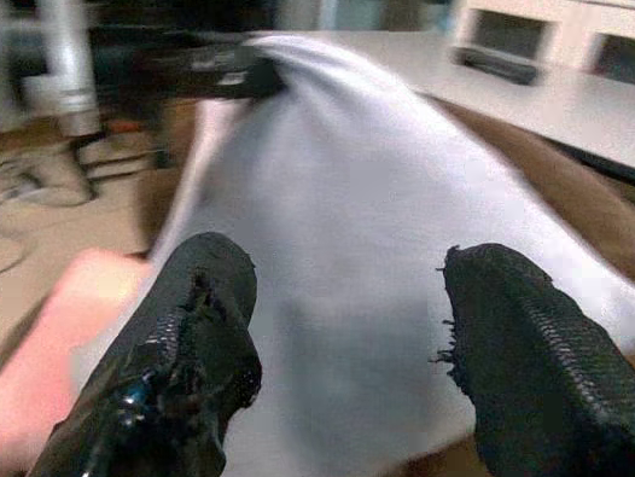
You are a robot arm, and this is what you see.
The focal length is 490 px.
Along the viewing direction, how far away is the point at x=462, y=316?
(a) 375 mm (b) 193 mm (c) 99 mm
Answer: (c)
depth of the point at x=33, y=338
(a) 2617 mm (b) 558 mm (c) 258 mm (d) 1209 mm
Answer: (b)
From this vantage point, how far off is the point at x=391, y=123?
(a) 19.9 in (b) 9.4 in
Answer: (b)
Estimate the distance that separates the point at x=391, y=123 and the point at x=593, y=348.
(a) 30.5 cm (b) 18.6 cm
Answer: (b)
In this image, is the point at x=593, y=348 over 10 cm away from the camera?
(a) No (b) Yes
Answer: (a)
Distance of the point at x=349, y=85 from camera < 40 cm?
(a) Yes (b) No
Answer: (a)
